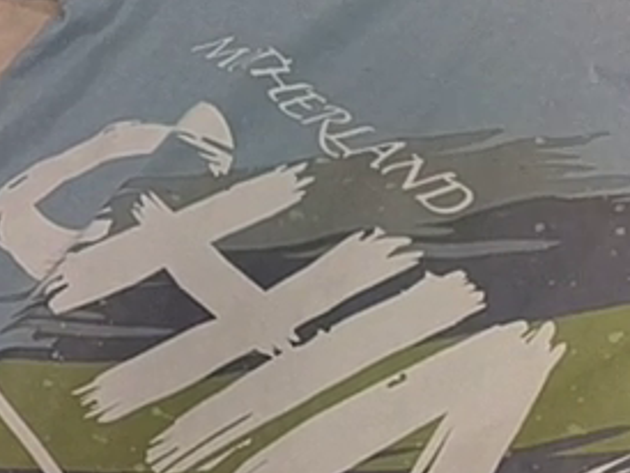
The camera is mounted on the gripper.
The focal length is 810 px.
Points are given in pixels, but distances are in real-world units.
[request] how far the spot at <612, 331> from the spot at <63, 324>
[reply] ~183 millimeters
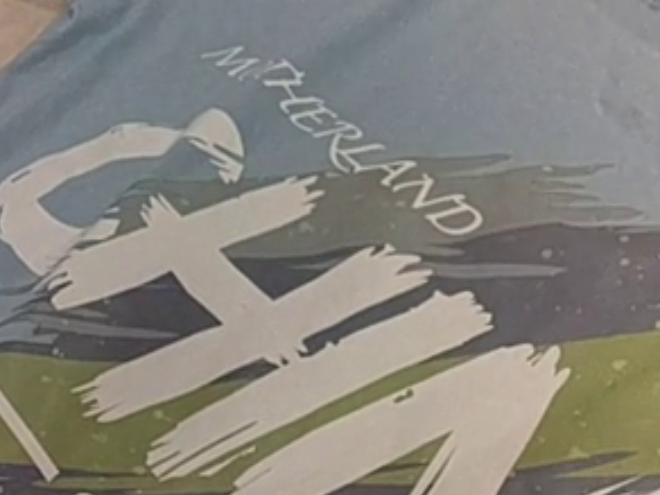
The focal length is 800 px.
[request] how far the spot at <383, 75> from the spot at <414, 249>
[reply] ~86 millimeters
